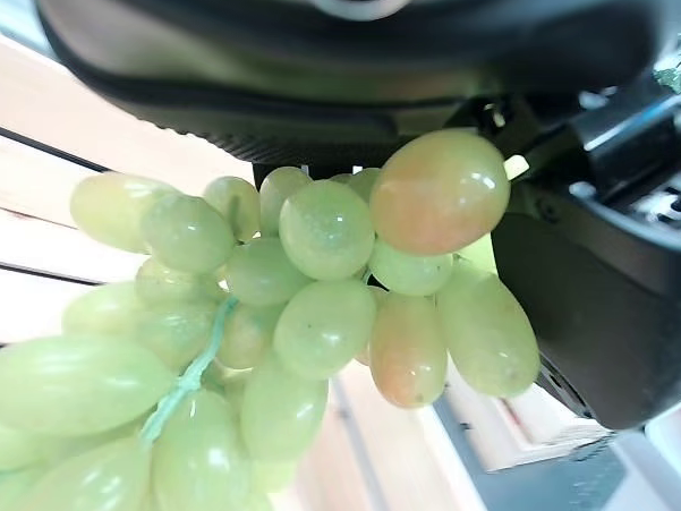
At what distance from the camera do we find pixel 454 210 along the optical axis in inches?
2.37

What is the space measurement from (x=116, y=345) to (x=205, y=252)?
27 millimetres

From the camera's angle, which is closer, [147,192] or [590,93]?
[590,93]

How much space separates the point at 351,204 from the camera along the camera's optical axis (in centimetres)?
7.3

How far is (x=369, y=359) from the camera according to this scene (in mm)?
84

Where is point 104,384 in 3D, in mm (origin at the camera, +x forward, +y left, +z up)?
(69, 46, -25)

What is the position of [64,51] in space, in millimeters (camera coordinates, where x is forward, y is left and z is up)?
(52, 40, 29)

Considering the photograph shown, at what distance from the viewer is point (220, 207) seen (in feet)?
0.293

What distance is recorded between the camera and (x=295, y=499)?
0.826 ft

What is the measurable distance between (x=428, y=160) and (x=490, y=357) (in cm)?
4.2

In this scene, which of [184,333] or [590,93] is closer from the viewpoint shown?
[590,93]

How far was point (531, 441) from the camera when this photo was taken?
0.431 meters

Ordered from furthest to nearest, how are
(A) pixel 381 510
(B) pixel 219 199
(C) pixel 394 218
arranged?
1. (A) pixel 381 510
2. (B) pixel 219 199
3. (C) pixel 394 218

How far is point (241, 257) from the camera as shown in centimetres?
8.4

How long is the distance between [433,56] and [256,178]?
0.072 meters

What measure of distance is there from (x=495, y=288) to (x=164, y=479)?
8.1 centimetres

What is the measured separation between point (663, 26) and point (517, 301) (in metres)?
0.050

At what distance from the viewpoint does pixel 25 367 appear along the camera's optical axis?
2.51 inches

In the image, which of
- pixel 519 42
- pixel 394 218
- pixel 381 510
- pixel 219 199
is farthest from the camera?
pixel 381 510

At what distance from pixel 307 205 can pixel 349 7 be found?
0.036m

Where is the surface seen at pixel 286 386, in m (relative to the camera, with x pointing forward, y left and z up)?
(0.078, 0.012, -0.030)

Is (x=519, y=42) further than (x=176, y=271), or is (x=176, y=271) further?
(x=176, y=271)

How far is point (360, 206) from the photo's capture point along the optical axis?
0.245 feet
